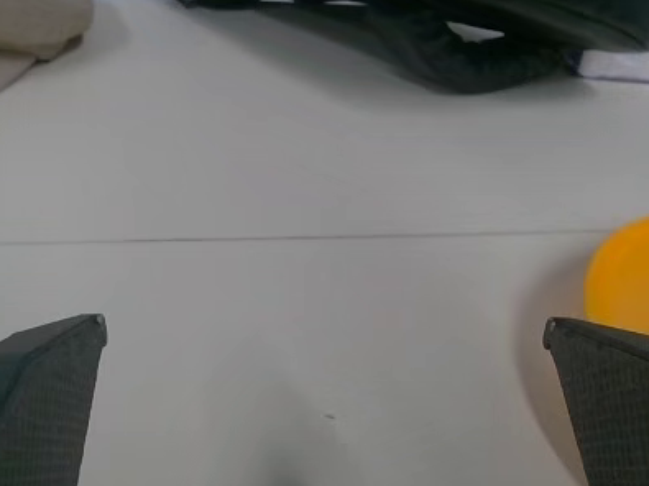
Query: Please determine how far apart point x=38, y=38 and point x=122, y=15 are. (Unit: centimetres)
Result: About 14.5 cm apart.
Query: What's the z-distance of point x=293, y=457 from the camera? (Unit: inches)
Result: About 6.4 in.
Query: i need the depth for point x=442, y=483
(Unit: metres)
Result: Depth: 0.161 m.
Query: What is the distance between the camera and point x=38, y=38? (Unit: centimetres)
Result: About 37.8 cm from the camera.
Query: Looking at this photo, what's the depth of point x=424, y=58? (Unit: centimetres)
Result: 39.4 cm, roughly.
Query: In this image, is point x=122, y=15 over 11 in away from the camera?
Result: Yes
